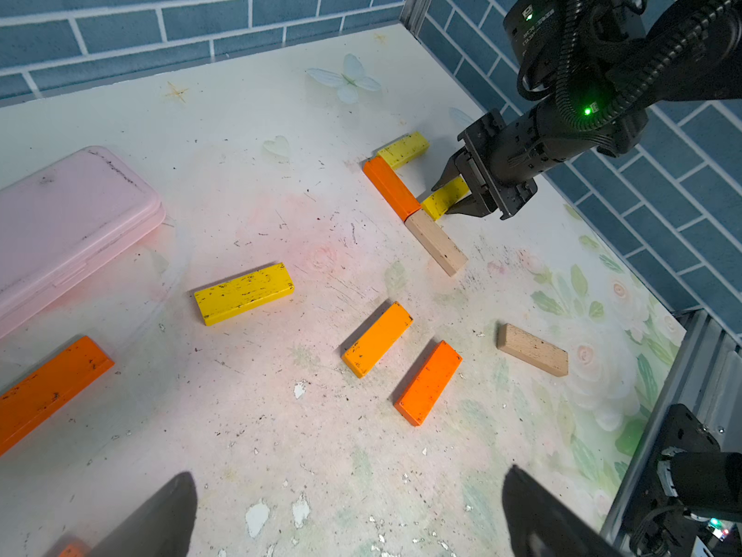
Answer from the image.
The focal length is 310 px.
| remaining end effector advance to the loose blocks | 21 cm |
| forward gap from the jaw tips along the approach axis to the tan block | 31 cm |
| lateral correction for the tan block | right |
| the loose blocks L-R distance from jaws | 10 cm to the left |
